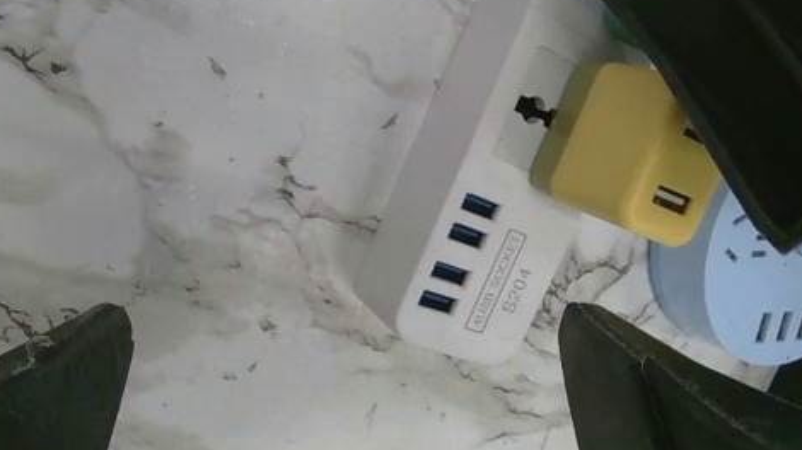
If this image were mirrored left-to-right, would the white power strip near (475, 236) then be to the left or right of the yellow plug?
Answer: right
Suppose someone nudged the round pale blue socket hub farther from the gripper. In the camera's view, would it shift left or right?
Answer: right
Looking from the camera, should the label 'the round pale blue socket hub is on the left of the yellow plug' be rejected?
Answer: yes
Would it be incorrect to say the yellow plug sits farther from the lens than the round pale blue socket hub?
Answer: yes
